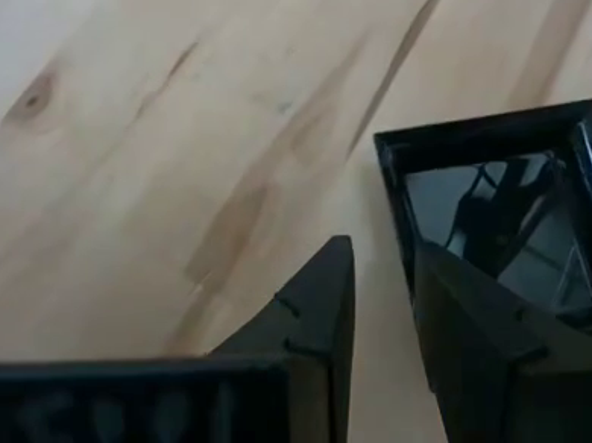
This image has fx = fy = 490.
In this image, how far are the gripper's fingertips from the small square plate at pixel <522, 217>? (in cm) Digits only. 4.7
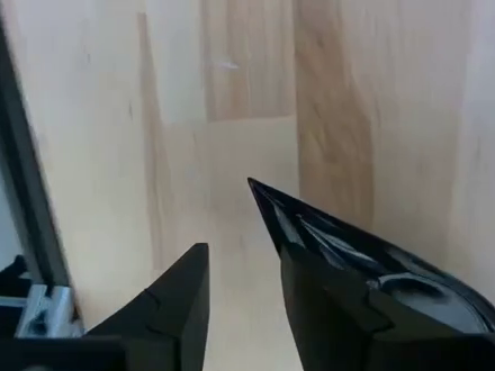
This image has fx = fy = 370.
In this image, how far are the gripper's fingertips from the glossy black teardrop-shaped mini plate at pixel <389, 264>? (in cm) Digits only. 3.8
